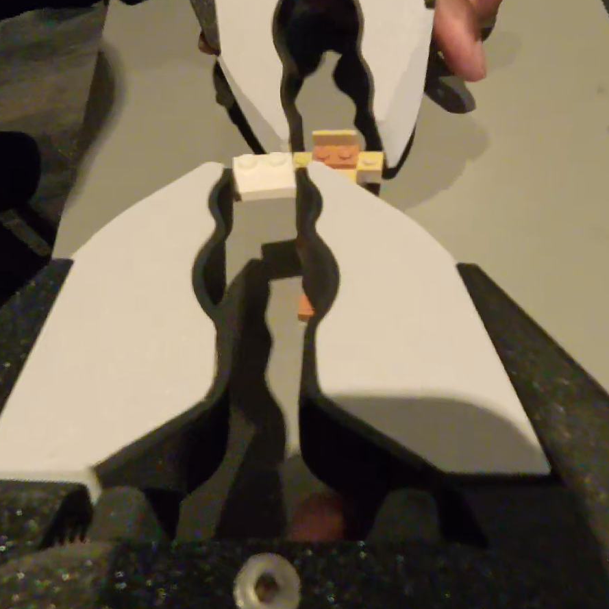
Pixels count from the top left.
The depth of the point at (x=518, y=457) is 7.2 cm.
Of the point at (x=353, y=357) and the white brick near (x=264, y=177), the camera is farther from the white brick near (x=264, y=177).
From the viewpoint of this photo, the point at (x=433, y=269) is 9.6 cm away.
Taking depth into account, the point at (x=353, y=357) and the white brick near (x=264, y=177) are 7.2 cm apart.
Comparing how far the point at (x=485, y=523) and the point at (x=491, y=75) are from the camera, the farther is the point at (x=491, y=75).
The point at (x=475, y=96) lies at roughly 22.0 cm from the camera.
